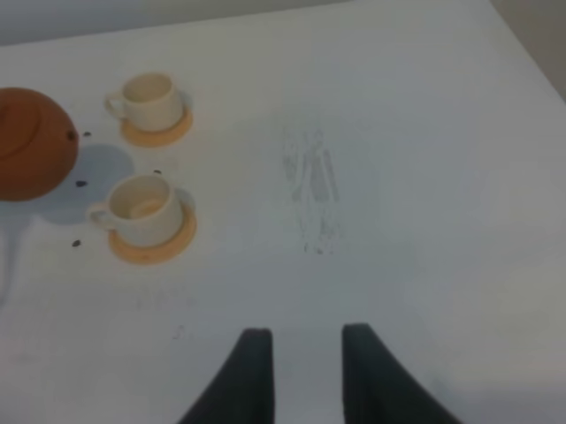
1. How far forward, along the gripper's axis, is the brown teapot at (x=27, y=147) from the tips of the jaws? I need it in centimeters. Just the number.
23.6
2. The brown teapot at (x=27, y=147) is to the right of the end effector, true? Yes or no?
no
